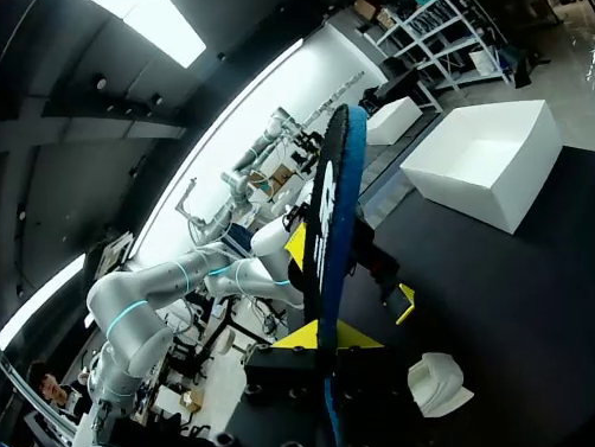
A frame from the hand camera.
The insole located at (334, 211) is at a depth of 0.3 feet.
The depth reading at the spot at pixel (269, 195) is 15.0 feet.
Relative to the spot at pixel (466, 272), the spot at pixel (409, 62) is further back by 10.8 feet.
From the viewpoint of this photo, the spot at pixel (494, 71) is 6.6 feet away.
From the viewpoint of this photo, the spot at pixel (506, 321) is 0.9 feet away.
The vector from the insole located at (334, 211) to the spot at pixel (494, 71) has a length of 12.3 feet.
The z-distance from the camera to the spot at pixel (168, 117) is 12.4 feet.
